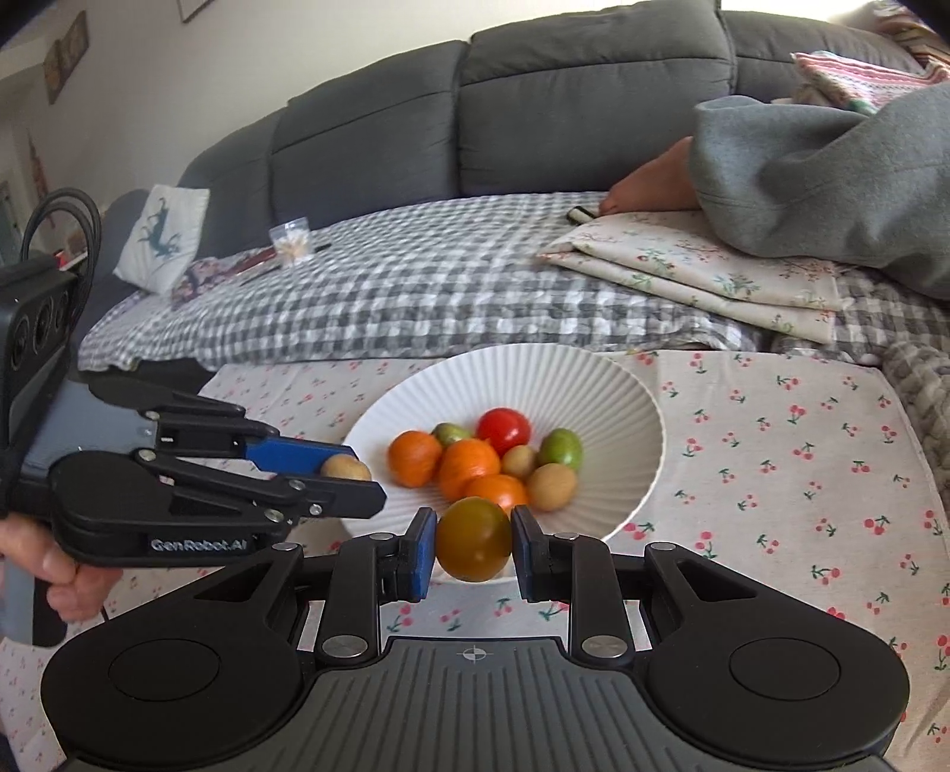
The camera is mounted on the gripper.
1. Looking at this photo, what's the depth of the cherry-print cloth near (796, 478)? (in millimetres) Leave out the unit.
229
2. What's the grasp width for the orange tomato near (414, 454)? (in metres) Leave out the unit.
0.034
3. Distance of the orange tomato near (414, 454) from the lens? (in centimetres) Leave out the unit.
27.9
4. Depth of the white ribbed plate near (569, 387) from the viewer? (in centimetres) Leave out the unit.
32.6
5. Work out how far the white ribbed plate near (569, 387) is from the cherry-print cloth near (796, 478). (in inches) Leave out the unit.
7.0
